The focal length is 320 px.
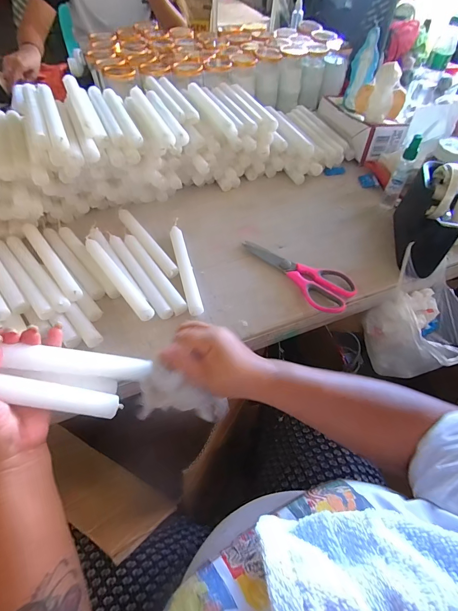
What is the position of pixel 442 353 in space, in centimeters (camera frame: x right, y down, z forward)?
(34.7, 7.9, 51.5)

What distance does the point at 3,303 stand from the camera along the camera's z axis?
443 millimetres

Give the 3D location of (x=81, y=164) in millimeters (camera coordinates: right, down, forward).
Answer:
(-219, -208, 487)

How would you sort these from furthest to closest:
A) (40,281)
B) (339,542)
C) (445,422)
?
(40,281), (445,422), (339,542)

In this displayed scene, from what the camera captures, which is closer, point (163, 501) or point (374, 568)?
point (374, 568)

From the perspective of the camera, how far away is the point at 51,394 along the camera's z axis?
28.2cm

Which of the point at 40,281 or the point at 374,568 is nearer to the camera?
the point at 374,568

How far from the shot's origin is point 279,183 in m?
0.708

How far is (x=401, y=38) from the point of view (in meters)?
1.167

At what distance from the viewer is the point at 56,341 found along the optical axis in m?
0.311

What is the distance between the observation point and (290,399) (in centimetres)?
34.4

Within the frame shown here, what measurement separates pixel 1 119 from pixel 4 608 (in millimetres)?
687

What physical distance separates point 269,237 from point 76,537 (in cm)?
56.6

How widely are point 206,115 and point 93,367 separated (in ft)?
1.677

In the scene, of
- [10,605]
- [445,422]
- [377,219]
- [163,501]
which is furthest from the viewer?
[377,219]

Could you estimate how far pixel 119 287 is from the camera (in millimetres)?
471

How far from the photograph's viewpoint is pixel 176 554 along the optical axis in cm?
42.9

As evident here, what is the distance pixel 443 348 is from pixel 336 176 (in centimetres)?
43.3

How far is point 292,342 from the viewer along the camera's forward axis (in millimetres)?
970

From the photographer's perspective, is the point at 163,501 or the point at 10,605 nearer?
the point at 10,605

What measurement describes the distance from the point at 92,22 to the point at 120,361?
1552 mm

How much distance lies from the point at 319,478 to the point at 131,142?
23.26 inches

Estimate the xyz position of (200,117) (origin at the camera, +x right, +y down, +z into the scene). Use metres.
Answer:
(-0.053, -0.343, 0.607)
